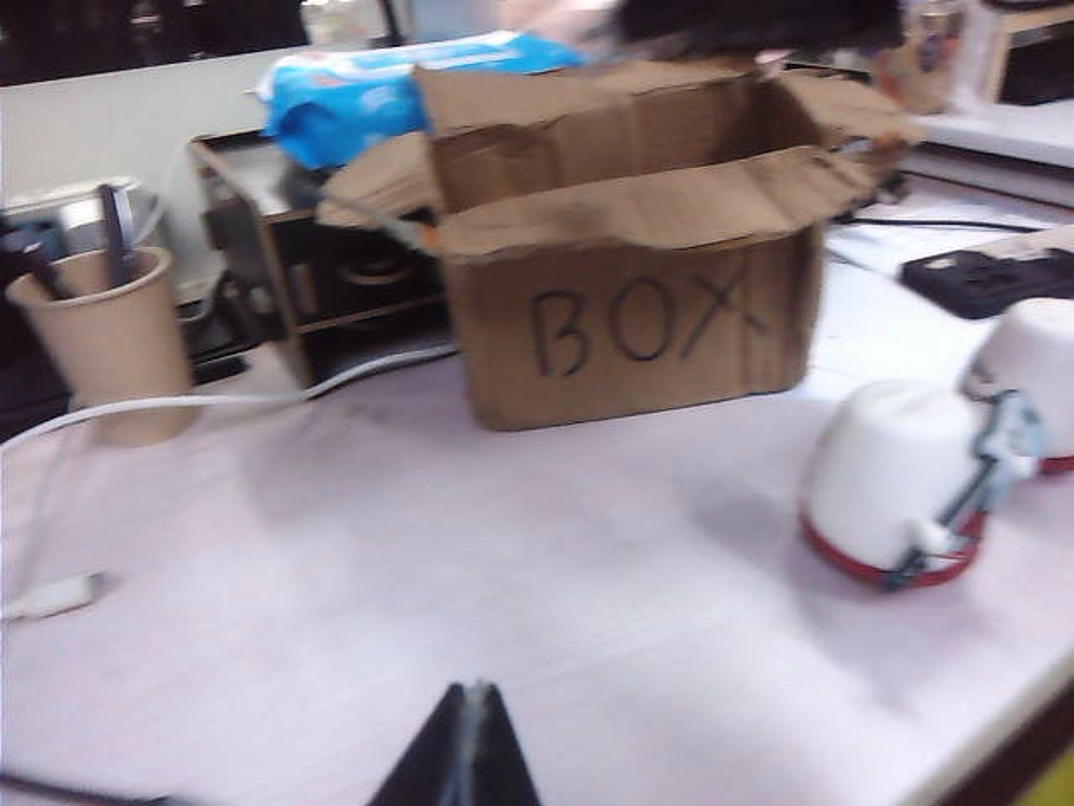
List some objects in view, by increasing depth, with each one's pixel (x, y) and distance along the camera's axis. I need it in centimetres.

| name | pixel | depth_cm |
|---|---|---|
| cardboard box | [633, 237] | 29.2 |
| white cable connector | [71, 593] | 31.3 |
| black pen | [44, 272] | 35.2 |
| brown paper cup | [108, 345] | 38.3 |
| black pen | [118, 219] | 41.0 |
| blue wipes package | [324, 108] | 41.7 |
| black plastic part | [969, 284] | 49.3 |
| black plastic part | [232, 328] | 53.7 |

